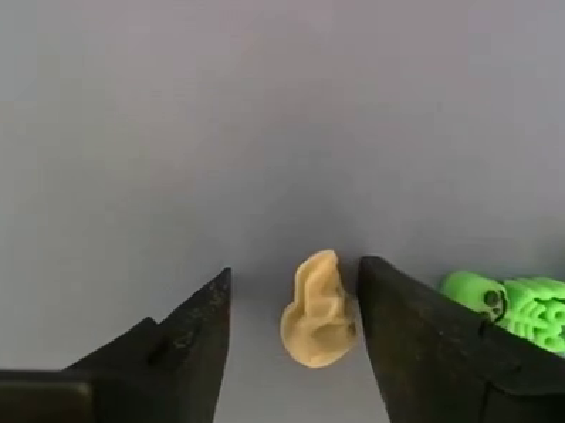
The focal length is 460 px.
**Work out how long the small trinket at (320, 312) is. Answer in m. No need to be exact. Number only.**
0.02

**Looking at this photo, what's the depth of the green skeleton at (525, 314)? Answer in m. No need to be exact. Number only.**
0.10

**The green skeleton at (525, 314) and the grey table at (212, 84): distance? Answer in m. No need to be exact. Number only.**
0.08

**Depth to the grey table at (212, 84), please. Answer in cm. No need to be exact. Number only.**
10

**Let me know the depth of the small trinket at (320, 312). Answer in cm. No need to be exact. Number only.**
10

